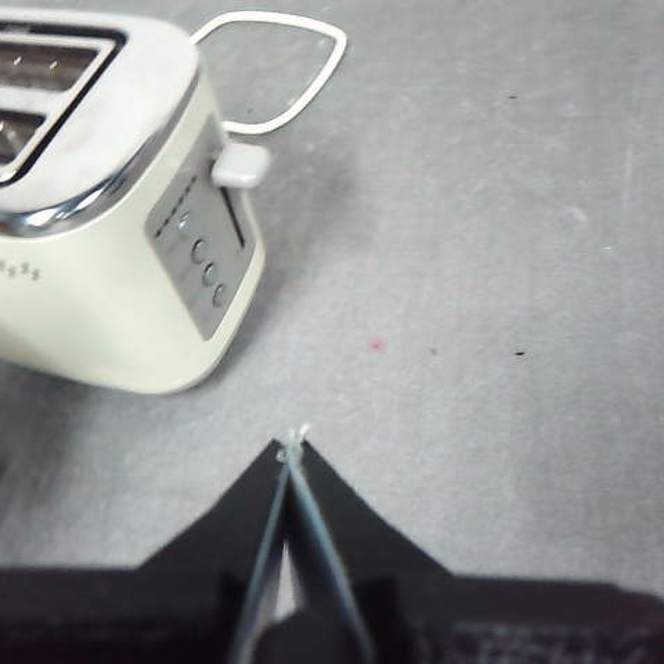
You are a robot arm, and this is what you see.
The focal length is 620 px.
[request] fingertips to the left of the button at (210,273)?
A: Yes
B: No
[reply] B: No
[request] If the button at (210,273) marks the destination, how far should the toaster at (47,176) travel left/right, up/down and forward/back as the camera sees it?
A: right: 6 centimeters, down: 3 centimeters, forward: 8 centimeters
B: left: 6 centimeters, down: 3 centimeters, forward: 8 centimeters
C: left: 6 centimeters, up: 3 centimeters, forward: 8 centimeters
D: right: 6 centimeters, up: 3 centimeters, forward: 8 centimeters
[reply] A: right: 6 centimeters, down: 3 centimeters, forward: 8 centimeters
